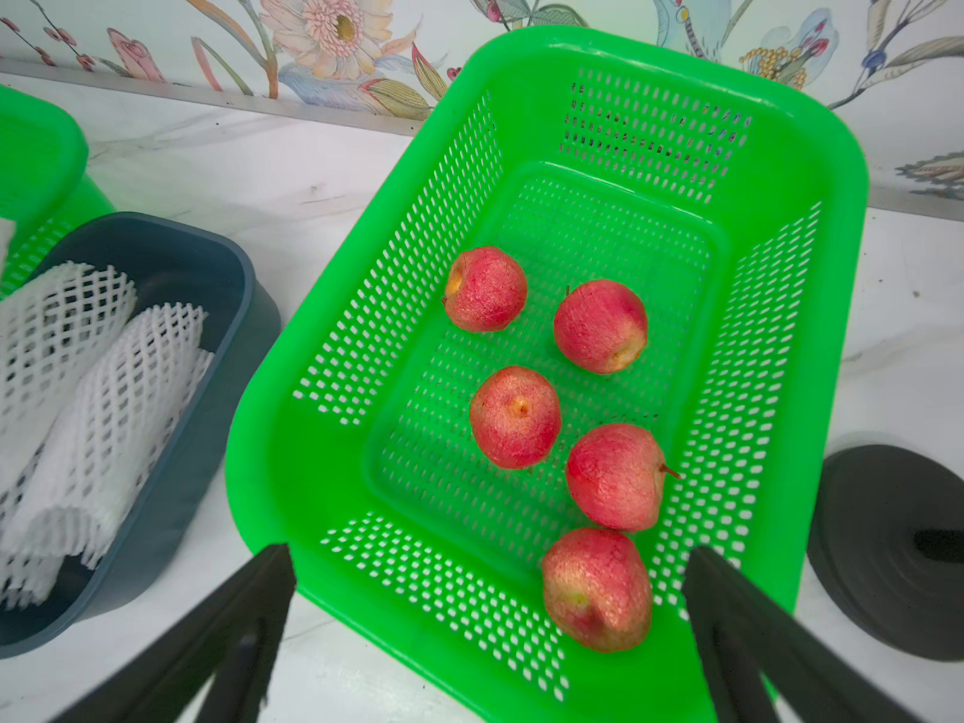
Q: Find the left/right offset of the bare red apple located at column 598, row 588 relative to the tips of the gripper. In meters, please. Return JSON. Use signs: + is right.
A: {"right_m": 0.056}
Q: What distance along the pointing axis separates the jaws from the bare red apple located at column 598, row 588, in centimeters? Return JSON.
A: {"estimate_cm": 7.2}
